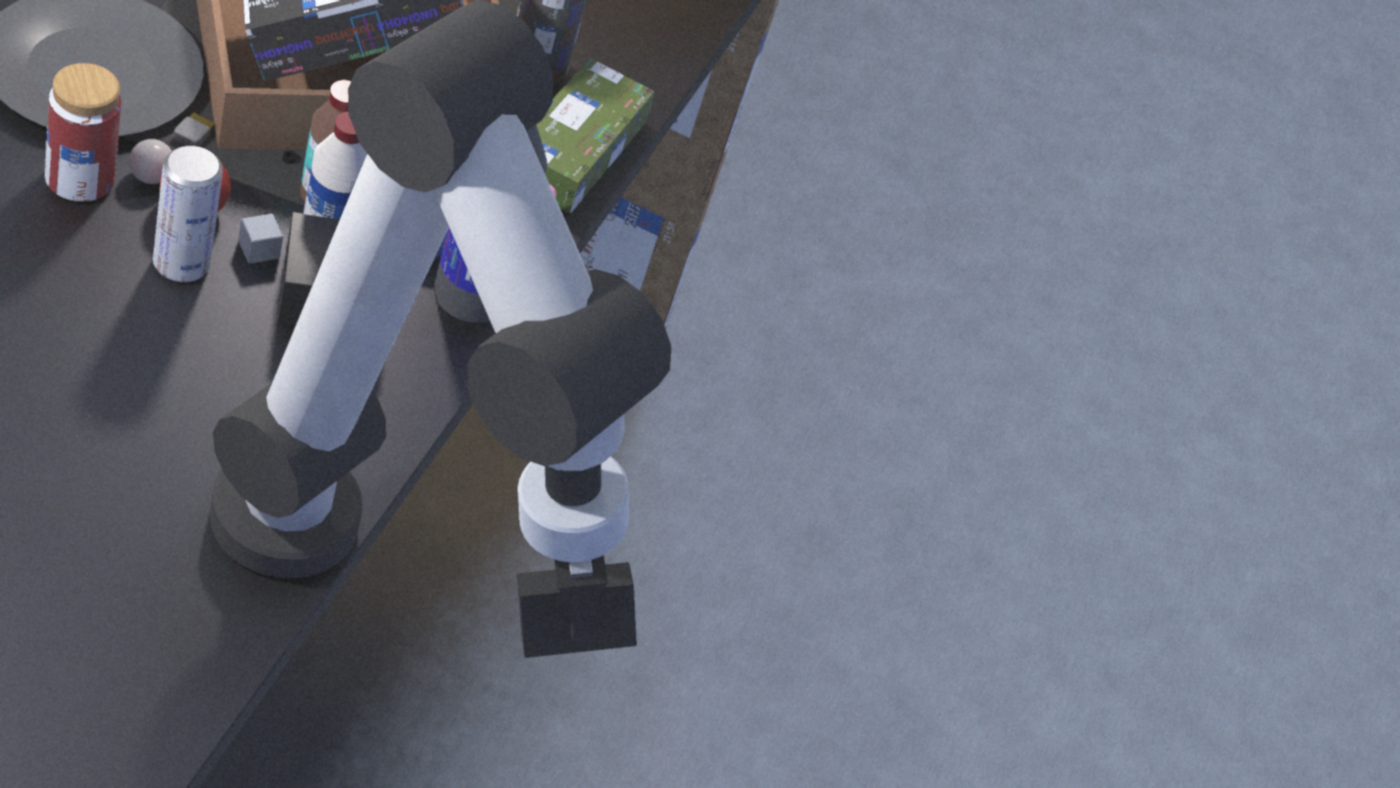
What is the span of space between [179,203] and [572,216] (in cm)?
43.5

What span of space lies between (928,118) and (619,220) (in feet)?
2.859

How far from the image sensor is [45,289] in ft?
7.305

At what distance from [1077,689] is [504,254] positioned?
5.631 ft

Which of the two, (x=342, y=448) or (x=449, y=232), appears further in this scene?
(x=449, y=232)

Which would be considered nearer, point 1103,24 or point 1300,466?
point 1300,466

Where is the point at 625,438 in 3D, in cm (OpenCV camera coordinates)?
(-10.1, 6.0, 326.9)

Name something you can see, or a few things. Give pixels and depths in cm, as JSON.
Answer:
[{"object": "box", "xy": [556, 618], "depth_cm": 189.8}, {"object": "can", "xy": [187, 213], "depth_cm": 220.0}]

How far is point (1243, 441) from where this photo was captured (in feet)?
11.675

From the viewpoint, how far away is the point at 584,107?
8.208 feet

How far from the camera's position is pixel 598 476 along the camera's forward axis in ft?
5.808

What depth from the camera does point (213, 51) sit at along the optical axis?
2.419 metres

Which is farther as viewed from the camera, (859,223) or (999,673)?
(859,223)

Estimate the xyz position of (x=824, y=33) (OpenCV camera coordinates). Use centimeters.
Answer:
(20.4, -59.1, 395.0)

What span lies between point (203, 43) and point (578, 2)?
39.0 centimetres

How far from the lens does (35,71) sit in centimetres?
240.2

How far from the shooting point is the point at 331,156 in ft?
7.395

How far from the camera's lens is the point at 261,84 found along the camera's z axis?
2.470 m
